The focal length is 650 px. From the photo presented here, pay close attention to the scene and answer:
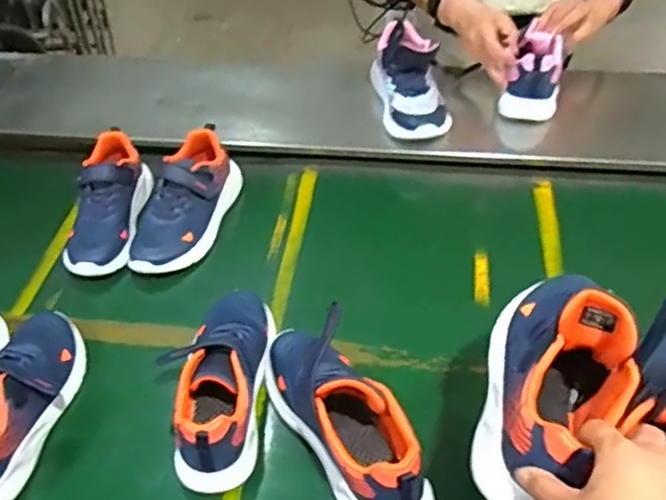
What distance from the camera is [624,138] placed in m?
1.280

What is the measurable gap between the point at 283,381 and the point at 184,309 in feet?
0.816

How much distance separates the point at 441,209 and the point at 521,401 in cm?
51.3

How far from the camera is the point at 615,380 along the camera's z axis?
0.531 m

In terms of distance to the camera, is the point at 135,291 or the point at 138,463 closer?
the point at 138,463

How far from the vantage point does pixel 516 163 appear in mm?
1037

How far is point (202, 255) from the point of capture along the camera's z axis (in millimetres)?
887

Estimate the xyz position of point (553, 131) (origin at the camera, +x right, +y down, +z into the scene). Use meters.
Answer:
(0.420, -0.223, 1.328)

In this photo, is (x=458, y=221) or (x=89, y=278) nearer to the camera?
(x=89, y=278)

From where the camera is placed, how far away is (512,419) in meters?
0.504

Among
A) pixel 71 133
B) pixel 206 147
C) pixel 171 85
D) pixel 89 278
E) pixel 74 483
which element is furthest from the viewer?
pixel 171 85

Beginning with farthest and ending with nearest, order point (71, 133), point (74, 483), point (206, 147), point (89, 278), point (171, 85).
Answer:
1. point (171, 85)
2. point (71, 133)
3. point (206, 147)
4. point (89, 278)
5. point (74, 483)

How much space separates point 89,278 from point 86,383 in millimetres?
183

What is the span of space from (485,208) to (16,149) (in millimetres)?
771

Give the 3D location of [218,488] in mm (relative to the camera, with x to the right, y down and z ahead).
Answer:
(-117, 241, 628)

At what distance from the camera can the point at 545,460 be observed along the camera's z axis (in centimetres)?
46.9

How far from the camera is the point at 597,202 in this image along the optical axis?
39.16 inches

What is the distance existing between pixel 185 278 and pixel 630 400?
0.579m

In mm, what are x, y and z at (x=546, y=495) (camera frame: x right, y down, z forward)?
(143, 167, 442)

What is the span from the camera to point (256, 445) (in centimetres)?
65.3

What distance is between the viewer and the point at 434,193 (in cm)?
100.0

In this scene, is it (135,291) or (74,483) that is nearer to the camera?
(74,483)

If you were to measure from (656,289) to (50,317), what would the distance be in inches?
30.20
